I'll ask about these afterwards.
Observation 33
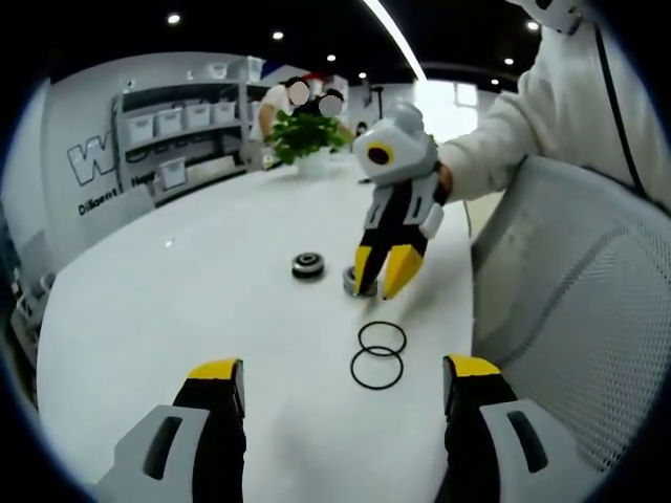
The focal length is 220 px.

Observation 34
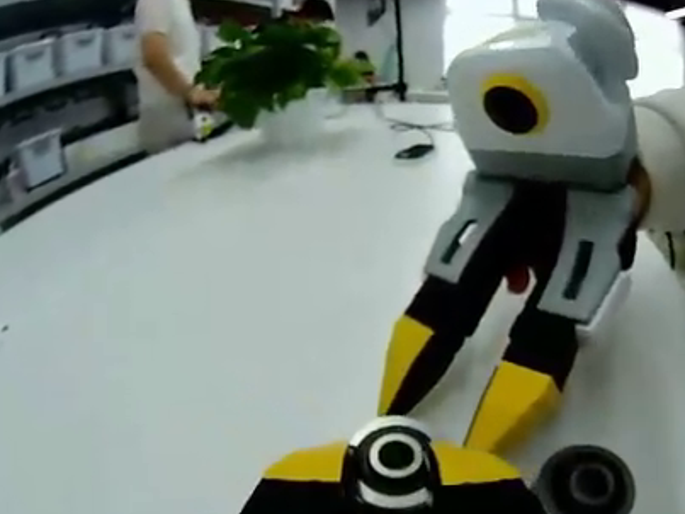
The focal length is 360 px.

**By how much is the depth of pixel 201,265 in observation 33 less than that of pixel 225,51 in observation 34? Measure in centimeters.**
30.3

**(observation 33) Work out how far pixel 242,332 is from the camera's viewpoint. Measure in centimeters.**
20.0

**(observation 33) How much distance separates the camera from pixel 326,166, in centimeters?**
89.8

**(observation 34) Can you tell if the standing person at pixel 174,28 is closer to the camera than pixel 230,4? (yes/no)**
Yes

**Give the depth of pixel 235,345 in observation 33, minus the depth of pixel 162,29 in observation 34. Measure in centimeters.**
-82.2

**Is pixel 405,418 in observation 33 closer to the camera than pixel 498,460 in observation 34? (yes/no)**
No

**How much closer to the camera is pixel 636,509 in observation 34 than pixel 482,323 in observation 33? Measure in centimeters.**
15.4

